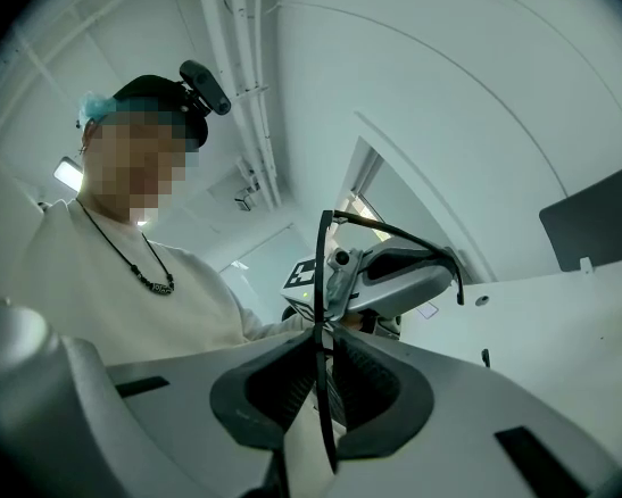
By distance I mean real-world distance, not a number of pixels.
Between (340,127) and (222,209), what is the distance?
8.236 ft

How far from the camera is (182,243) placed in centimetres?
258.7

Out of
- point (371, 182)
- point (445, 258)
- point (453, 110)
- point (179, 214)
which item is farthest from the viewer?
point (179, 214)

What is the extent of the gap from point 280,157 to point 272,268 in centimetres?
171.7

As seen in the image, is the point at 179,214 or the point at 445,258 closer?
the point at 445,258

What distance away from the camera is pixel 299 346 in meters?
0.089

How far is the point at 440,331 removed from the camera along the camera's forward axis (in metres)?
0.585

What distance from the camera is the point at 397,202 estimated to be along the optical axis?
1.198 metres

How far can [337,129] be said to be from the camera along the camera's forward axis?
102.9 cm

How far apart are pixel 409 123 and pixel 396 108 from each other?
98 millimetres

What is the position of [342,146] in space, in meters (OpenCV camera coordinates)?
(0.219, -0.737, 1.093)

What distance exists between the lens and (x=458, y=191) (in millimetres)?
563

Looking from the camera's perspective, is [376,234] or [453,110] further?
[376,234]

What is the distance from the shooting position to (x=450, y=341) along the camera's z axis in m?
0.492

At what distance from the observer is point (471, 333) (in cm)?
43.7

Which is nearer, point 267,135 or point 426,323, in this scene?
point 426,323

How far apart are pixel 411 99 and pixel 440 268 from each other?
0.815 metres

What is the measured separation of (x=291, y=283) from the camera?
205 mm

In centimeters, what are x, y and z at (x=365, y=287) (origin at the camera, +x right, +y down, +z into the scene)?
(5.2, 3.7, 15.7)

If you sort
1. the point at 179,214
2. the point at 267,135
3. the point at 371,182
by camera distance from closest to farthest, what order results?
the point at 371,182 < the point at 267,135 < the point at 179,214

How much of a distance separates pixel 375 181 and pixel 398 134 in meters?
0.612

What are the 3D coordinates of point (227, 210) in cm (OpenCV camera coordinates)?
(-145.1, -65.4, 281.0)
